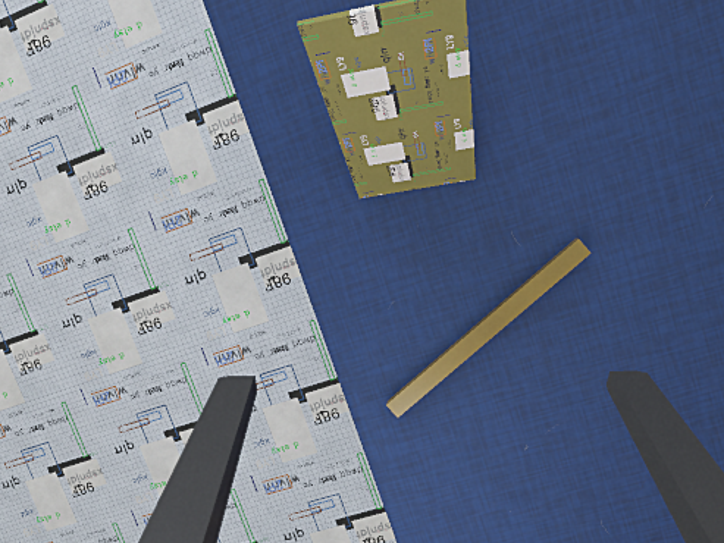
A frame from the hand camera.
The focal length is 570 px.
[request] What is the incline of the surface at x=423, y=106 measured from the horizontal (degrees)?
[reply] 56°
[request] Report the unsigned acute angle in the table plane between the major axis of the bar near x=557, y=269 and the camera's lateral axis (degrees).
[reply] 43°
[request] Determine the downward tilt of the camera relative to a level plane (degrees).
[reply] 80°
